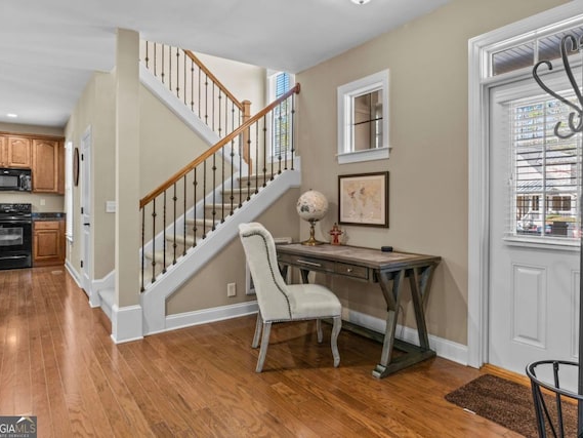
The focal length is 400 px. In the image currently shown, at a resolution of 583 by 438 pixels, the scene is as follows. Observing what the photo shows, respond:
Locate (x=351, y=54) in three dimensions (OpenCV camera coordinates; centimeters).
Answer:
(58, -156, 378)

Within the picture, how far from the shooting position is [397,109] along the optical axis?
3340 mm

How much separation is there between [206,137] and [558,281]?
423cm

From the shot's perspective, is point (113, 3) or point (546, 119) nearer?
point (546, 119)

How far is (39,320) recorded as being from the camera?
4047 millimetres

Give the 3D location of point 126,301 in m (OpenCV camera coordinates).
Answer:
(-1.43, 0.71, 3.49)

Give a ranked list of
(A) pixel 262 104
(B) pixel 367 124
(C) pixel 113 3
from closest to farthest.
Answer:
1. (C) pixel 113 3
2. (B) pixel 367 124
3. (A) pixel 262 104

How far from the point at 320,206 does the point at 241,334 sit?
1386 millimetres

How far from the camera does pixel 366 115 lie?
388 centimetres

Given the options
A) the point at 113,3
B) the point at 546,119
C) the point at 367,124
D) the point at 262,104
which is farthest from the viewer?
the point at 262,104

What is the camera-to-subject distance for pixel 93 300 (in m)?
4.68

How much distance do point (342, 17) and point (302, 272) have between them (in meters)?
2.30

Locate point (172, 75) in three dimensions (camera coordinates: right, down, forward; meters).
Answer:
(-1.73, -2.10, 5.84)

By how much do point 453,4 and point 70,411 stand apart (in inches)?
144

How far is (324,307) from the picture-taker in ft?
9.51

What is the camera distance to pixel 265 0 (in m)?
2.89

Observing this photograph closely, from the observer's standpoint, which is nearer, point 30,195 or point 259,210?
point 259,210

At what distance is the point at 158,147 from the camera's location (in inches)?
195

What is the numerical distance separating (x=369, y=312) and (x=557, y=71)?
7.75 feet

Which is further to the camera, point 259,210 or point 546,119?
point 259,210

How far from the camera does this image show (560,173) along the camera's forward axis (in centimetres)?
245

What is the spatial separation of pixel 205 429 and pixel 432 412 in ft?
4.13

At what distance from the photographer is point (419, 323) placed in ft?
10.0
